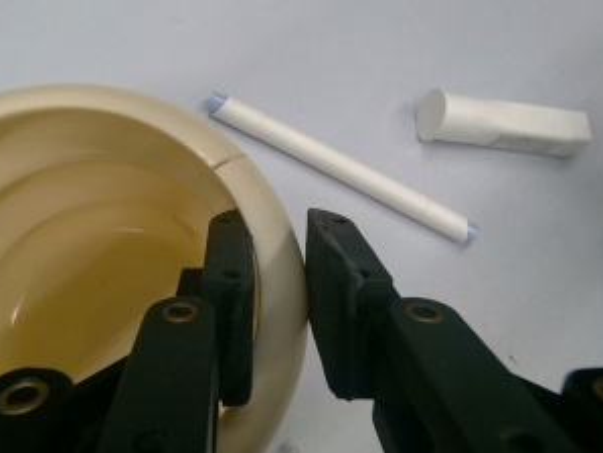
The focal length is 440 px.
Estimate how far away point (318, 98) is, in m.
0.234
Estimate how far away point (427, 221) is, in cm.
21.4
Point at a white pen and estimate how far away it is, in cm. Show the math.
Pixel: (231, 112)
Opposite edges: (209, 99), (475, 236)
Span in the image = √((475 − 209)² + (236 − 99)²) = 299 px
Actual span ≈ 14.6 cm
Distance = focal length × actual span ÷ span in the image = 440 × 14.6 ÷ 299 = 21.5 cm
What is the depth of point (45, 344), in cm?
15.7
